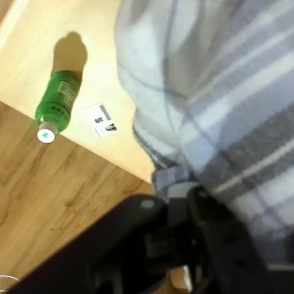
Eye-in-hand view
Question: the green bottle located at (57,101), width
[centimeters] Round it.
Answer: Around 6 centimeters.

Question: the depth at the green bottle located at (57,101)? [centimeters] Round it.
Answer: Around 78 centimeters.

